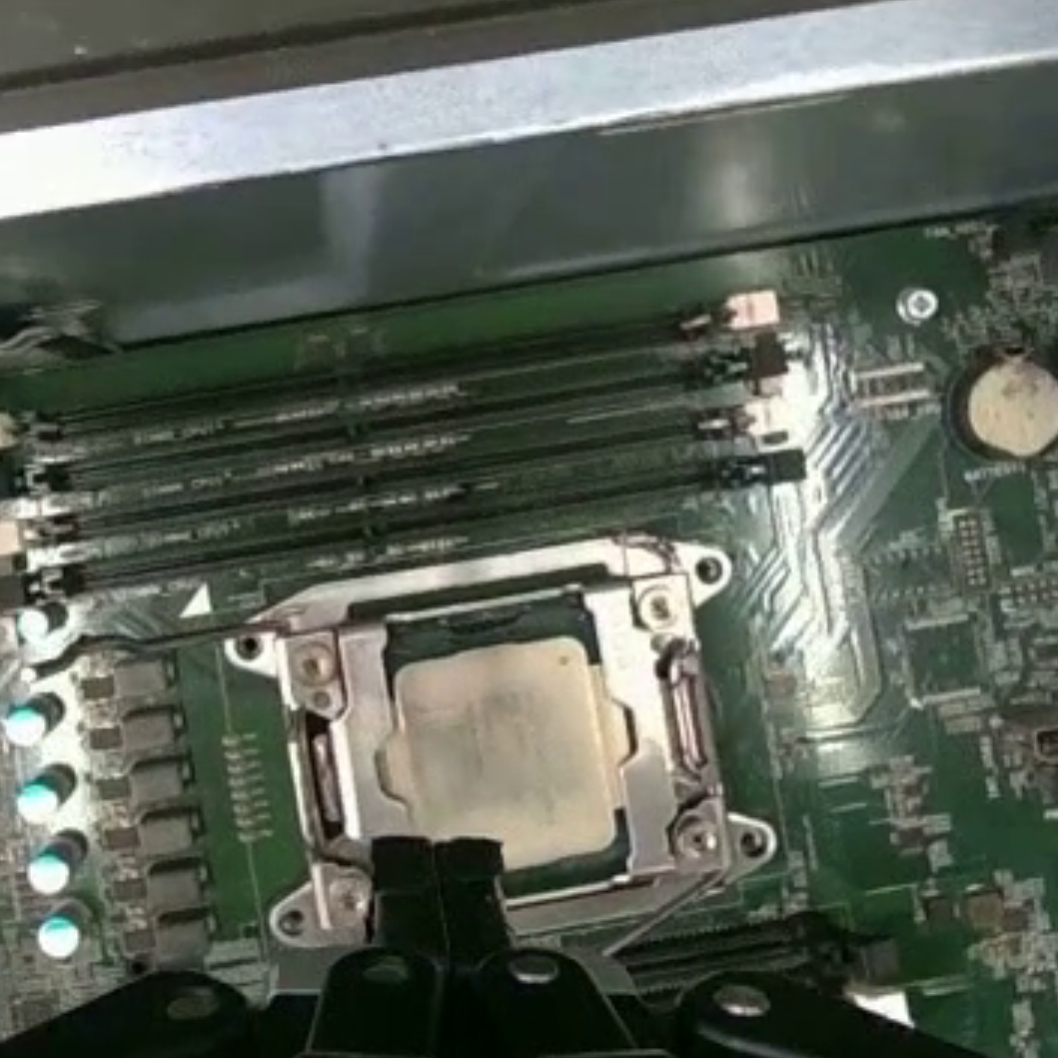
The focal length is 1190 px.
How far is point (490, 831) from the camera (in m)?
0.230
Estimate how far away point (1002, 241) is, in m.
0.242
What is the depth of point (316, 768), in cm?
23.4
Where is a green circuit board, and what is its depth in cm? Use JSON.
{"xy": [933, 591], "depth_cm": 24.1}
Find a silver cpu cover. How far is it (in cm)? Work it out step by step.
Position in the image: (564, 747)
Endpoints: (297, 790), (708, 722)
Size in pixels = √((708 - 297)² + (790 - 722)²) = 417 px
Real size ≈ 8.2 cm
Depth = focal length × real size / size in pixels = 1190 × 8.2 / 417 = 23.4 cm
